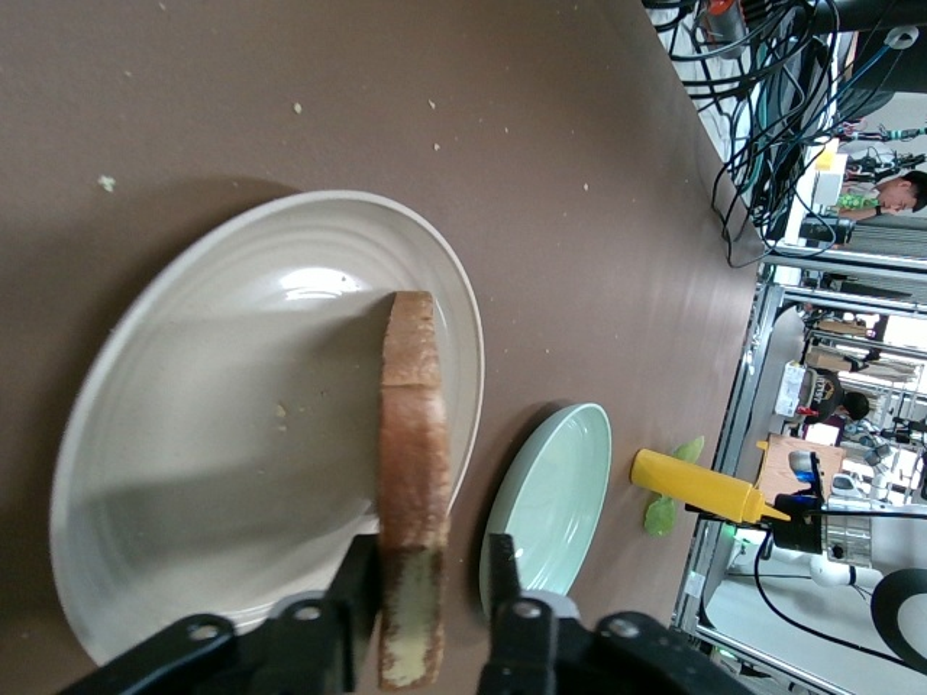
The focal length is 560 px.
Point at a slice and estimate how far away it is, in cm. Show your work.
Pixel: (413, 433)
Edge pixels: (377, 490), (449, 490)
Span in pixels = 449 − 377 = 72 px
Physical span ≈ 1.9 cm
Depth = focal length × physical span / span in pixels = 560 × 1.9 / 72 = 14.8 cm
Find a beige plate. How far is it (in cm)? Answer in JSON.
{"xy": [189, 433], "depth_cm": 18.8}
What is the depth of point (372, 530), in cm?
27.7
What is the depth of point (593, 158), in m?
0.419
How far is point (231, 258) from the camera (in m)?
0.182
